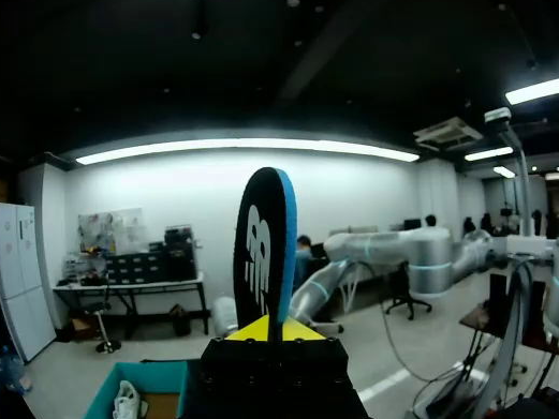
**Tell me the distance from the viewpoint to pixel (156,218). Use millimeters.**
2857mm

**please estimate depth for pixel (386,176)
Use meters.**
4.139m

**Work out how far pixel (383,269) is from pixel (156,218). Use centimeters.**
403.1cm

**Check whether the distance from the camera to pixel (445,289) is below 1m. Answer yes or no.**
Yes

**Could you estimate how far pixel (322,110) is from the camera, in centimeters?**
342.9cm

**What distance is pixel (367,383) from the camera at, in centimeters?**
134.4cm

